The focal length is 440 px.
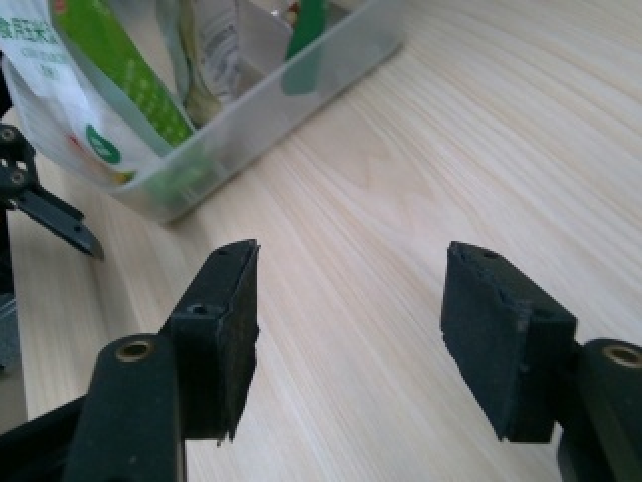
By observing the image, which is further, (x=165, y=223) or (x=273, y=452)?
(x=165, y=223)

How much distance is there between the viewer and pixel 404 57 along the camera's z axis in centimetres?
29.7

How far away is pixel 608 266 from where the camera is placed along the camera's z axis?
0.19 metres

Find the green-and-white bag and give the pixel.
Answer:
(99, 77)

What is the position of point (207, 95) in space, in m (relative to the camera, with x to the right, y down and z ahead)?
(-0.069, -0.089, 0.263)

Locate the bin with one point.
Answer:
(285, 99)

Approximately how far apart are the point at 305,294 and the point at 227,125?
0.11 metres

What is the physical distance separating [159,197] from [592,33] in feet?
0.90

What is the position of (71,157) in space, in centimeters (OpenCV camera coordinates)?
(-14.6, -4.9, 24.9)

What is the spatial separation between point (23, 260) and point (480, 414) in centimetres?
32.5

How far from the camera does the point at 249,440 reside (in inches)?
7.93

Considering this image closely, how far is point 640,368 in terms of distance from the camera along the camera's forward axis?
0.07 meters

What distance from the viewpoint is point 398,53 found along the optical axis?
301 mm

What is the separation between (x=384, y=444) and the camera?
18.3cm

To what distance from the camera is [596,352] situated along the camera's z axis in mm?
68

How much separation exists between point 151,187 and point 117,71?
65mm

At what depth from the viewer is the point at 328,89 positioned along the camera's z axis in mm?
287

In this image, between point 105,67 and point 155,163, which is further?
point 155,163

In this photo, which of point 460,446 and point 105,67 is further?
point 105,67
